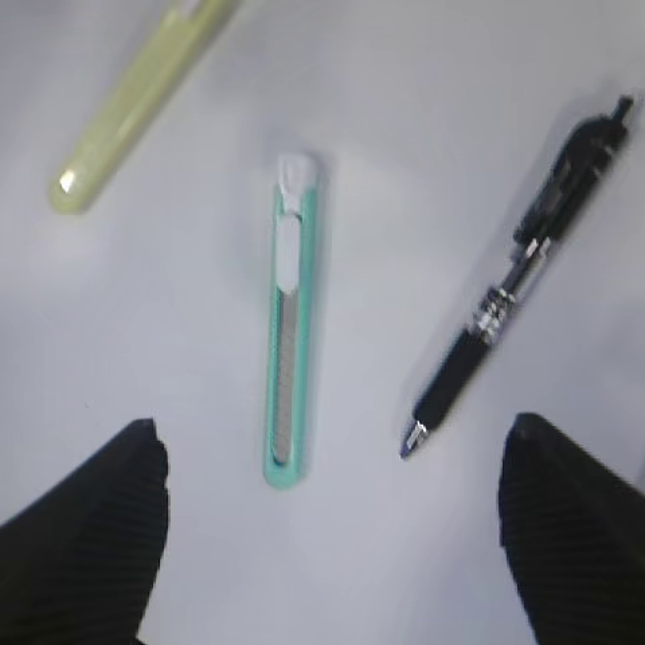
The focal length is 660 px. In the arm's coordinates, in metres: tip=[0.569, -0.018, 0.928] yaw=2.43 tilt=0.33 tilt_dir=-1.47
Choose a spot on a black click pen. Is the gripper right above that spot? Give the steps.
Black click pen: pixel (513, 288)
Spot straight below the gripper: (407, 294)
Gap right in the image ≈ 0.039 m
Gap up in the image ≈ 0.006 m
Image right, in the arm's axes = (cos(yaw), sin(yaw)) = (cos(2.43), sin(2.43)) = (-0.757, 0.653)
Image up, in the arm's axes = (-sin(yaw), cos(yaw)) = (-0.653, -0.757)
Move = gap right × image right + gap up × image up = 0.039 × (-0.757, 0.653) + 0.006 × (-0.653, -0.757) = (-0.033, 0.021) m
New position = tip + move = (0.569, -0.018) + (-0.033, 0.021) = (0.536, 0.003) m
Length of the move = √((-0.033)² + 0.021²) = 0.039 m
Lined up (within 0.02 m)? 0.039 ≥ 0.02, so no
